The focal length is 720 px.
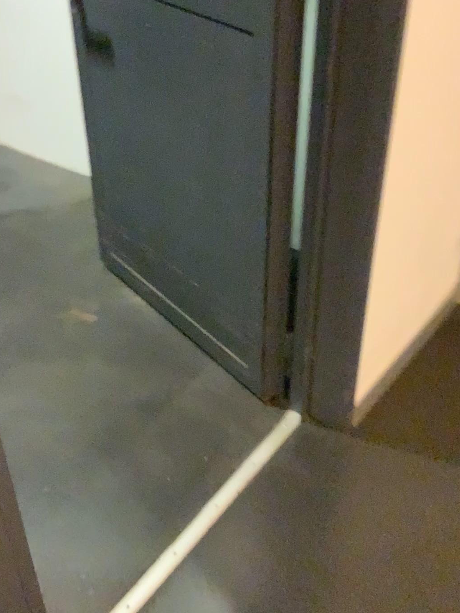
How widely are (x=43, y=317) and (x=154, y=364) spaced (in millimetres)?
427

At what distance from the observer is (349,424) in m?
1.86

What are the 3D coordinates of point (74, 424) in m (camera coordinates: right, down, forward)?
(-0.40, 0.31, 1.87)

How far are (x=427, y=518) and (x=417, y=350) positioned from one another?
568 millimetres

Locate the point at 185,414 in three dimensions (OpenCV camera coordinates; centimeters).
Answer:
(-12, 28, 191)

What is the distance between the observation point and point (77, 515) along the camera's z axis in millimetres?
1653

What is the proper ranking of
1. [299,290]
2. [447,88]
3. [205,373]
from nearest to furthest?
[447,88] < [299,290] < [205,373]

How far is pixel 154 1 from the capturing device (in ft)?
5.28

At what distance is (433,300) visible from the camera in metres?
2.14

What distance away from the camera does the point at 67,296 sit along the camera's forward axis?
231 centimetres

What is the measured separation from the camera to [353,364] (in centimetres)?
174

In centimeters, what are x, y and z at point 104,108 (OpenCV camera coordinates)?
(-36, -56, 201)

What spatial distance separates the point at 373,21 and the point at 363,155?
10.1 inches

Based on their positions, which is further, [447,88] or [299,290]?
[299,290]

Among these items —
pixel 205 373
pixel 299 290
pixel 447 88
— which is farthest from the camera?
pixel 205 373

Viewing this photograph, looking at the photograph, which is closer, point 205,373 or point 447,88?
point 447,88

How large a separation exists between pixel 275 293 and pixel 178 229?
15.2 inches

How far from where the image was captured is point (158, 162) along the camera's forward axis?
188cm

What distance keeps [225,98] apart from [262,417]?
2.69ft

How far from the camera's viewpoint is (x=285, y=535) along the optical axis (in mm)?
1624

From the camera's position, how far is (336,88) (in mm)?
1357

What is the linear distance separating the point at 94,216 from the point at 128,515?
1066 millimetres
